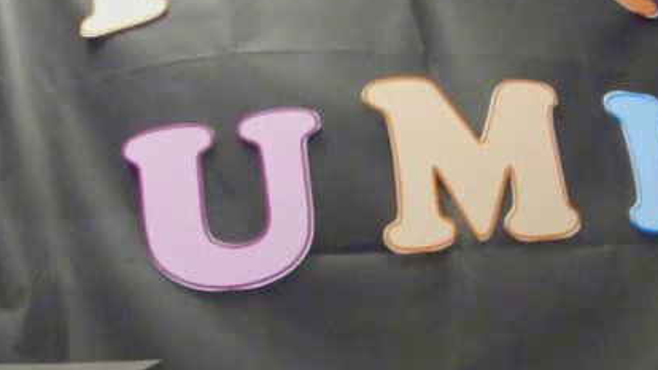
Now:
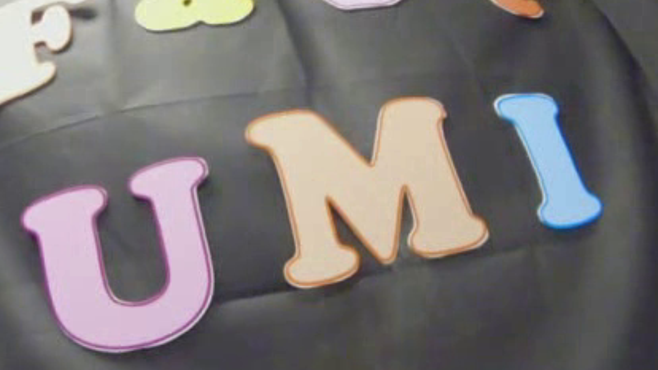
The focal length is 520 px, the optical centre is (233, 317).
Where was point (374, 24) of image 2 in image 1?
[494, 0]
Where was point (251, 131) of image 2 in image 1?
[367, 91]
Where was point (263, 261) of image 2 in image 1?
[363, 220]
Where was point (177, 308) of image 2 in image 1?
[273, 255]
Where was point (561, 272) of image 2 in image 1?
[642, 274]
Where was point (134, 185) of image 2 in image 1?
[243, 129]
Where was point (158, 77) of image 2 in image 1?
[273, 24]
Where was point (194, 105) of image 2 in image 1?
[310, 57]
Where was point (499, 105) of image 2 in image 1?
[609, 101]
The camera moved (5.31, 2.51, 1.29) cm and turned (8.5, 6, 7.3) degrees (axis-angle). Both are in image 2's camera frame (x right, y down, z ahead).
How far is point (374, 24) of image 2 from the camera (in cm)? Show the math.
Match in image 1: (494, 0)
Lens distortion: too large to triangulate
Depth: about 77.8 cm
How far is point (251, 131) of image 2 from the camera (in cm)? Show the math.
Match in image 1: (367, 91)
Lens distortion: too large to triangulate
Depth: about 73.6 cm
